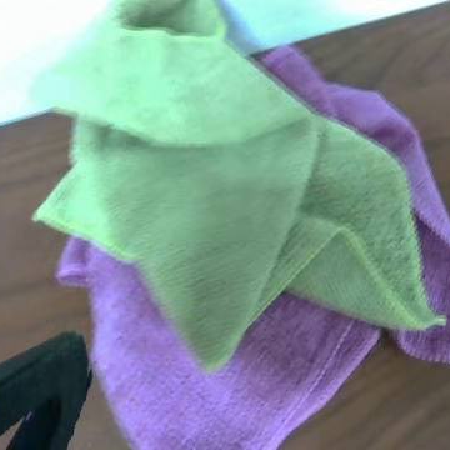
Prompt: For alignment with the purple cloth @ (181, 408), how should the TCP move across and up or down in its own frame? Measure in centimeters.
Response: left by 4.1, down by 6.5

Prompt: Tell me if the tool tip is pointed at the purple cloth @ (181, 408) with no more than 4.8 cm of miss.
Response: nope

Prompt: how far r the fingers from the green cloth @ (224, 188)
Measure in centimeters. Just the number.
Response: 8.7

